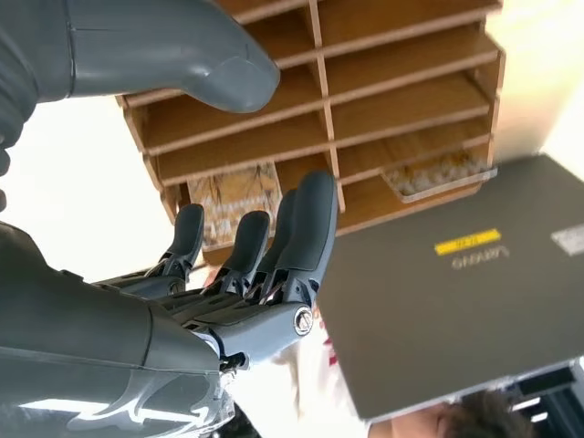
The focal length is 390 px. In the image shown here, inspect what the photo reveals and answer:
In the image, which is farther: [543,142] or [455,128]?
[543,142]

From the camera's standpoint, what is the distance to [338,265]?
16.88 inches

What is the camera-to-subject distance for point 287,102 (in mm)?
209

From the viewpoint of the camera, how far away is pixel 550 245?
410 mm

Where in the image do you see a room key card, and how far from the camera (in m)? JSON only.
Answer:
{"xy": [234, 192], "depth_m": 0.232}

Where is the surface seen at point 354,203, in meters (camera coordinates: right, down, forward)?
(0.040, -0.010, 0.259)

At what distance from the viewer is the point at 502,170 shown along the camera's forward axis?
504 mm

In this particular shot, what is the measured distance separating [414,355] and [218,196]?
0.230 meters

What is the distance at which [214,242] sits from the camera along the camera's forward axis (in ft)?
0.744

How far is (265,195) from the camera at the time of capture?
233 millimetres

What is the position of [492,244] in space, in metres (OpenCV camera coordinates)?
(0.210, 0.026, 0.420)

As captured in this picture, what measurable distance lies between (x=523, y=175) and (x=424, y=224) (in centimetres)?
15.0

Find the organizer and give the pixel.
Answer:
(400, 91)

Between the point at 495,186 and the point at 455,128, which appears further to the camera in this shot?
the point at 495,186

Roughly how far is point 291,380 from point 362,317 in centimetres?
59.5

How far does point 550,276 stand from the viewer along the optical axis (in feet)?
1.254

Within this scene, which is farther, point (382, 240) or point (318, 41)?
point (382, 240)

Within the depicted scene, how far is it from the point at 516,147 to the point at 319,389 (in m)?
0.667

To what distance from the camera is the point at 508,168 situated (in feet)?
1.656
